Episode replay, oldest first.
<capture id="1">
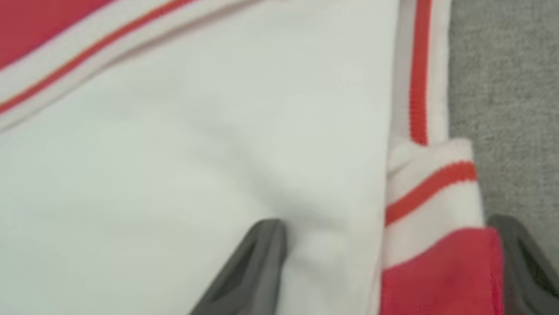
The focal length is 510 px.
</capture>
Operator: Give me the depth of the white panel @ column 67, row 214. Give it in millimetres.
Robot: 124 millimetres
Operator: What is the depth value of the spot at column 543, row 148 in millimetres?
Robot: 97 millimetres
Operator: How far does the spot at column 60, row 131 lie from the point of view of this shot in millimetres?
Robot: 129 millimetres
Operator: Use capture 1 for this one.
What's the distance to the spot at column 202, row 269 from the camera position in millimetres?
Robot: 111 millimetres
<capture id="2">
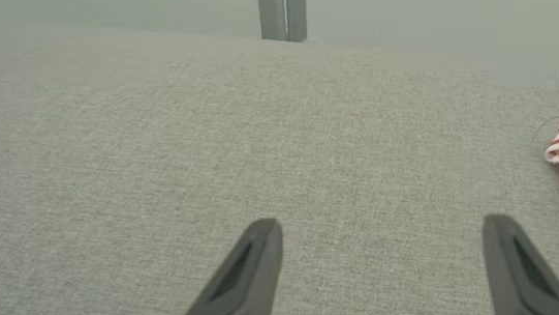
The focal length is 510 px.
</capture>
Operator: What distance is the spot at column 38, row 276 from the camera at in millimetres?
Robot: 239 millimetres
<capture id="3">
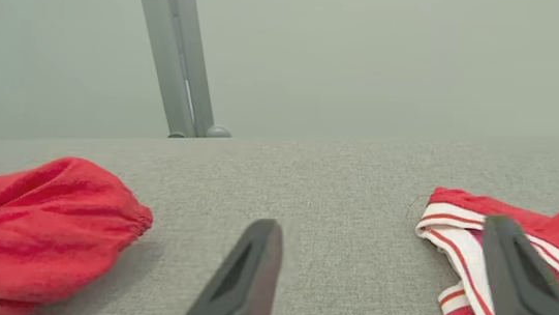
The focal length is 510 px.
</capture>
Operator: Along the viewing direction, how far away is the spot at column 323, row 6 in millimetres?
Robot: 765 millimetres
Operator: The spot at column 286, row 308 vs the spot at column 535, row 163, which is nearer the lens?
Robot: The spot at column 286, row 308
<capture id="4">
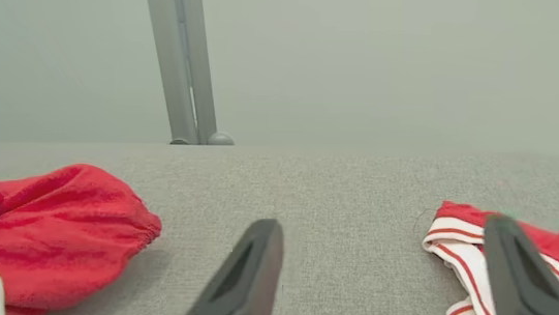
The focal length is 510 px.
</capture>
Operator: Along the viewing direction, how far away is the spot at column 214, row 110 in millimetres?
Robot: 857 millimetres
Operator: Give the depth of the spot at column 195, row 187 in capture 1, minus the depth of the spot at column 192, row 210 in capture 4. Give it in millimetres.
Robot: -271 millimetres
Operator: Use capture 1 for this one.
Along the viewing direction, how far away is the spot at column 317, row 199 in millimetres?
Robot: 102 millimetres
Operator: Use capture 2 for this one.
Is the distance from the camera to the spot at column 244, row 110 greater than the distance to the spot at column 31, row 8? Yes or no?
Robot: No
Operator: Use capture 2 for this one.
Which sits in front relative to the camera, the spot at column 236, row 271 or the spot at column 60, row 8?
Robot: The spot at column 236, row 271
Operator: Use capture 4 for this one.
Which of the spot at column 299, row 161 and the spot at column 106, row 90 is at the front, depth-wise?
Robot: The spot at column 299, row 161
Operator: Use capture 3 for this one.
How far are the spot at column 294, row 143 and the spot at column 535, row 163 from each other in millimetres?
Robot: 222 millimetres
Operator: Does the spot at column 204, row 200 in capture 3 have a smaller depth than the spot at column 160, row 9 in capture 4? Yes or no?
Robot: Yes
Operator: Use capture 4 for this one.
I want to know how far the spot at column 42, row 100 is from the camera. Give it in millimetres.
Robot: 867 millimetres
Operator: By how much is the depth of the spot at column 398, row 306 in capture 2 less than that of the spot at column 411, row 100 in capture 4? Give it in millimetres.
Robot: 596 millimetres
